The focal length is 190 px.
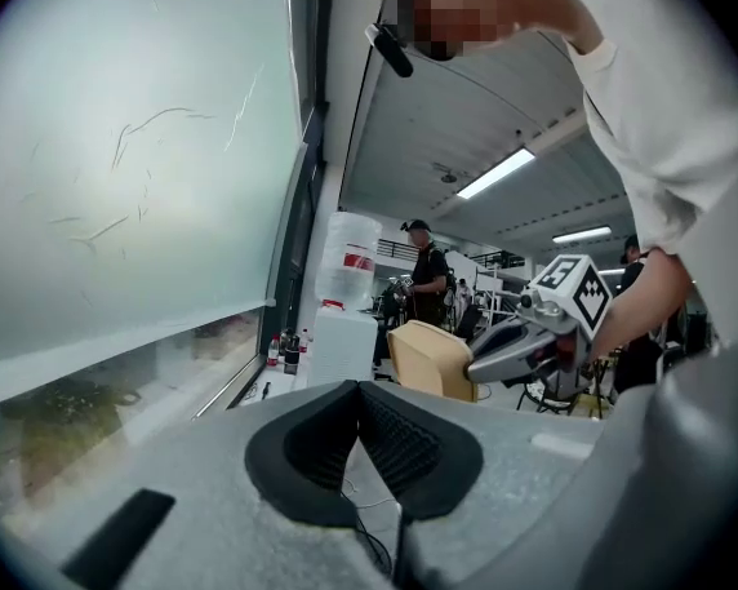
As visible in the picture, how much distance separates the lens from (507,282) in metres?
4.530

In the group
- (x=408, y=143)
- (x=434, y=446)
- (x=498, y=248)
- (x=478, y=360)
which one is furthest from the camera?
(x=498, y=248)

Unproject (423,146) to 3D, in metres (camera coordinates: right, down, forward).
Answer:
(0.776, -2.006, 2.214)

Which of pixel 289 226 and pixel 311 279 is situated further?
pixel 311 279

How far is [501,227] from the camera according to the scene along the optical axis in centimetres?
422.2

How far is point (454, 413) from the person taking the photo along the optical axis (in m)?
0.065

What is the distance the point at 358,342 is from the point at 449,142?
2711 mm

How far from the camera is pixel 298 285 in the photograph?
223.6 centimetres

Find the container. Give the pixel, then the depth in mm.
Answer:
(428, 358), 222 mm

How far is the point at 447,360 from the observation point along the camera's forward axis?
209mm

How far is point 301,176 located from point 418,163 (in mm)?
2130

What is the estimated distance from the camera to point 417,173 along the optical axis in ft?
9.442

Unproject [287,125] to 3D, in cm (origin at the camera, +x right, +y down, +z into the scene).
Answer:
(-47.0, -100.2, 86.1)

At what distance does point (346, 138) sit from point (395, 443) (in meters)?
2.679

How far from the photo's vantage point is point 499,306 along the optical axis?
4517mm

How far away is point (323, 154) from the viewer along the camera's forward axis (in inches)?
88.03

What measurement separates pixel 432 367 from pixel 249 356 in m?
1.294

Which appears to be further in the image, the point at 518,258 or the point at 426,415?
the point at 518,258
